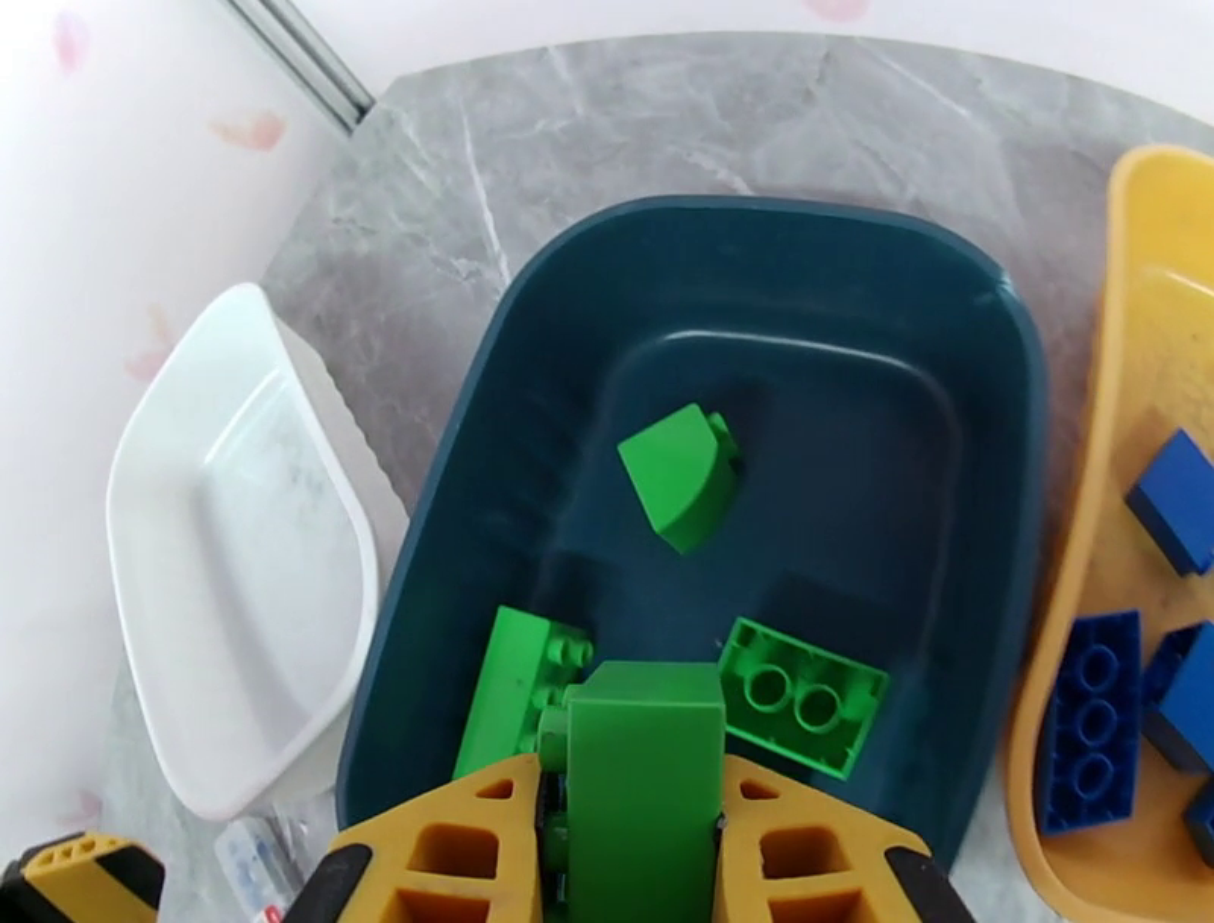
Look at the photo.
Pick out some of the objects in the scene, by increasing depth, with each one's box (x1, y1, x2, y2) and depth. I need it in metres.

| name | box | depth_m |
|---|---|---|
| blue toy block | [1035, 610, 1141, 835] | 0.127 |
| dark teal plastic bin | [337, 197, 1047, 867] | 0.207 |
| white plastic container | [106, 284, 408, 821] | 0.296 |

